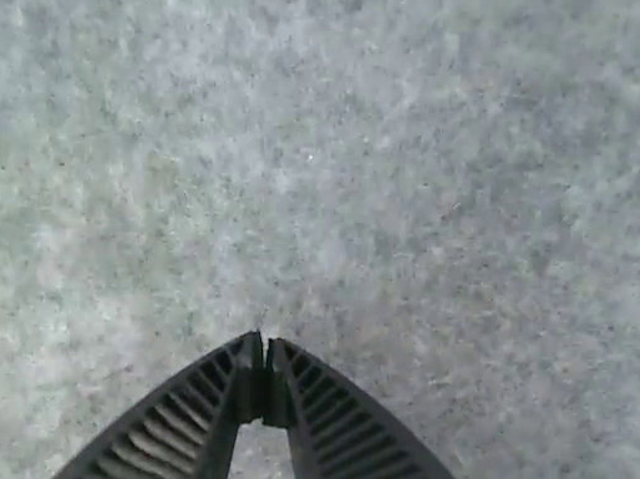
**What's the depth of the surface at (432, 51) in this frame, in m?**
0.152

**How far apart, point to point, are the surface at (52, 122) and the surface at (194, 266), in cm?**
5.5

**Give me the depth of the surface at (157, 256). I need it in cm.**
14.4

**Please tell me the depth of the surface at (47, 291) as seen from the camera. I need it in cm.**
14.2

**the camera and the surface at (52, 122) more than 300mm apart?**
No.

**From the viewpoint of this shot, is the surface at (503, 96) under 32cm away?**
Yes.

